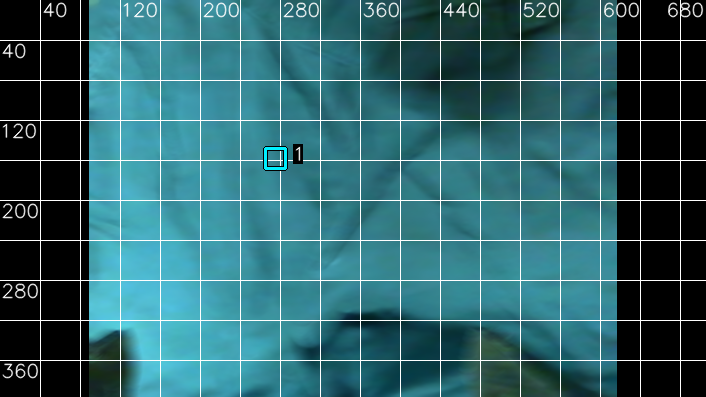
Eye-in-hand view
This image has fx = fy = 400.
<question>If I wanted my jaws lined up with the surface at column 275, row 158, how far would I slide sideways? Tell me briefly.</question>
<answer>Approximately 1.5 centimeters left.</answer>
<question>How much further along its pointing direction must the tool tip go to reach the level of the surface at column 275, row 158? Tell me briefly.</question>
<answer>17.0 centimeters forward.</answer>
